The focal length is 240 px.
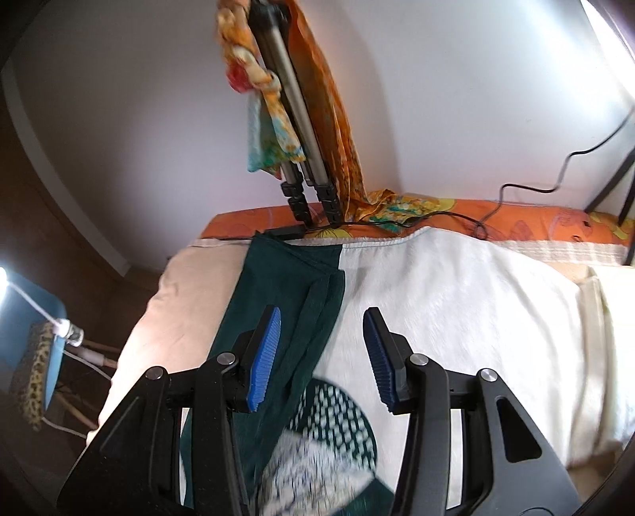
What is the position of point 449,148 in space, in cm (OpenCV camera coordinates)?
(17.4, -13.2, 27.3)

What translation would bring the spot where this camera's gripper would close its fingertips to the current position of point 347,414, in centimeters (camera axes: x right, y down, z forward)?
(2.5, 10.9, 5.1)

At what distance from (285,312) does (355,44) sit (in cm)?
32.4

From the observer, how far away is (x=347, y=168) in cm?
30.4

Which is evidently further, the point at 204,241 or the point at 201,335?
the point at 204,241

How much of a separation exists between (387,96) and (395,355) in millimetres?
286

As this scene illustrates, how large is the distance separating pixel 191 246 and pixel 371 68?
443 mm

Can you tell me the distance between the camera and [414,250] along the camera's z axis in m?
0.278

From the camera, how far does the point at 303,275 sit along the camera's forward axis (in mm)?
307

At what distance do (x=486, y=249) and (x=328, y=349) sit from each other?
21.1 cm

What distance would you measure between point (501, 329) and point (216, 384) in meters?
0.239

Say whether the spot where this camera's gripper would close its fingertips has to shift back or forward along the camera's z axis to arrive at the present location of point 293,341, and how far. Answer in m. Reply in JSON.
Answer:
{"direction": "forward", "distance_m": 0.119}

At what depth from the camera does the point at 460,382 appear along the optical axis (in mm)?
64

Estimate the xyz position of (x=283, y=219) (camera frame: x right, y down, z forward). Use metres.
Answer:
(-0.057, -0.050, 0.412)

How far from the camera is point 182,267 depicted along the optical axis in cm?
41.6

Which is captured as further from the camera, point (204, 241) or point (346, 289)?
point (204, 241)

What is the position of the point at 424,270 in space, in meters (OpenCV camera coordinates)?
(0.119, 0.024, 0.255)

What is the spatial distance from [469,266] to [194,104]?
0.461m

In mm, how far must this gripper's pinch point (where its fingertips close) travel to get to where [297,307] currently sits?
155

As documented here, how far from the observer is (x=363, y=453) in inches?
5.93

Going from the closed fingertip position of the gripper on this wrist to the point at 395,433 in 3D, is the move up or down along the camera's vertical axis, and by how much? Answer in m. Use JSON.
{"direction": "down", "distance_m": 0.116}

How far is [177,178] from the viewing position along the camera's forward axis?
47.7cm

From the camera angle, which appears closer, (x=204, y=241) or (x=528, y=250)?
(x=528, y=250)

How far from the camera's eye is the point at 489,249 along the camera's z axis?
239 mm

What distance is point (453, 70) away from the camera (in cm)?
19.2

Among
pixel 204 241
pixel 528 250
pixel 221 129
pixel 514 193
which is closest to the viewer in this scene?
pixel 528 250

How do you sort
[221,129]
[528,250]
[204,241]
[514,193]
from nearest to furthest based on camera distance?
[528,250] → [514,193] → [221,129] → [204,241]
